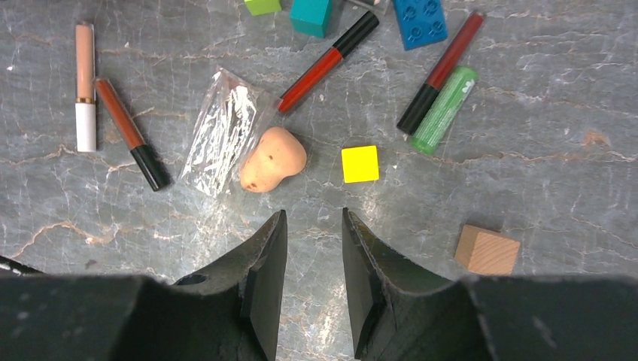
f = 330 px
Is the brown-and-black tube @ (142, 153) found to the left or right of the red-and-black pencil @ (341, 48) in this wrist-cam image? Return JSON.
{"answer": "left"}
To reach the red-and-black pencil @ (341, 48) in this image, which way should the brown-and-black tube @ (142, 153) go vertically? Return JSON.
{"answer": "up"}
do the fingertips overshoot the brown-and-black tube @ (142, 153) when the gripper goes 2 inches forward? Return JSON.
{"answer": false}
